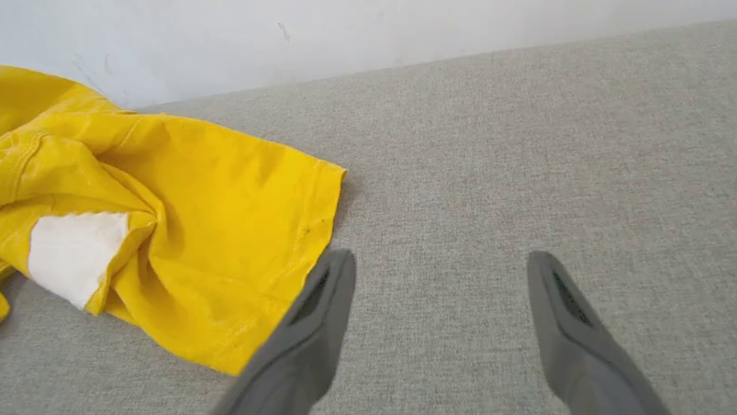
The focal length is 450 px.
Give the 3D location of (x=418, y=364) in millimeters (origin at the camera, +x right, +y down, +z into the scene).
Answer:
(19, 61, 176)

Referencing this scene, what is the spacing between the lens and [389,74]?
367 millimetres

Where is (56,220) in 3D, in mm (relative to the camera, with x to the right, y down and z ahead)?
(-164, 7, 265)

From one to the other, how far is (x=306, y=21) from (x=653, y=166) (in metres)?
0.383

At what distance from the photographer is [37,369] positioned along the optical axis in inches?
9.04

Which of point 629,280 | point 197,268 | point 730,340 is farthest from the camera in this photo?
point 197,268

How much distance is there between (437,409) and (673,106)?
8.48 inches

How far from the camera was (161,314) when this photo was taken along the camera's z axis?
8.48 inches

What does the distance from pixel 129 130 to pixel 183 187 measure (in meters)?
0.044

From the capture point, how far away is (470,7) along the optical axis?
43.9 cm

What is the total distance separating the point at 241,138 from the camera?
268 millimetres

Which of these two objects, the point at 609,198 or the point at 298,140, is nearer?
the point at 609,198

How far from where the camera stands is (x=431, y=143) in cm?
27.1

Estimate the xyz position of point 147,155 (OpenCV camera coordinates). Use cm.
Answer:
(-12.4, -2.9, 27.9)

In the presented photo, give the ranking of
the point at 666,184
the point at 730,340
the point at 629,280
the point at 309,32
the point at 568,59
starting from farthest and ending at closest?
the point at 309,32, the point at 568,59, the point at 666,184, the point at 629,280, the point at 730,340

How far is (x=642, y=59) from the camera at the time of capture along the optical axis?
0.938 ft

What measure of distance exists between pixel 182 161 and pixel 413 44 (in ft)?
0.961

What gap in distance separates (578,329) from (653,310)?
0.354 ft

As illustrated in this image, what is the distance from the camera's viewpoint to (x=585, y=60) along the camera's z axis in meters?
0.302

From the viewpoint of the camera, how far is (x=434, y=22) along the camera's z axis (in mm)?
458

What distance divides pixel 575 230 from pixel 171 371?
186 mm

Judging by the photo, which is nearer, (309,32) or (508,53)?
(508,53)

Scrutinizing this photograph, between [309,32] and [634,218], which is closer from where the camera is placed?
[634,218]
